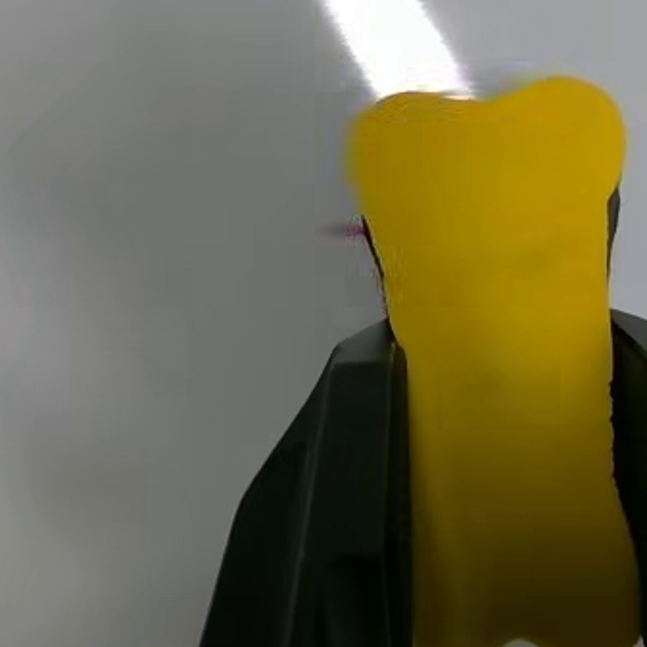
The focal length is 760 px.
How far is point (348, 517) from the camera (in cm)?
6.3
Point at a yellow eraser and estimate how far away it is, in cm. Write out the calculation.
Location: (482, 194)
Opposite edges: (485, 100), (500, 645)
Size in pixels = √((500 - 485)² + (645 - 100)²) = 545 px
Physical size ≈ 6.3 cm
Distance from the camera = focal length · physical size / size in pixels = 760 · 6.3 / 545 = 8.8 cm
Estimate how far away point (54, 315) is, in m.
0.12
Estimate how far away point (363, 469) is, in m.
0.07
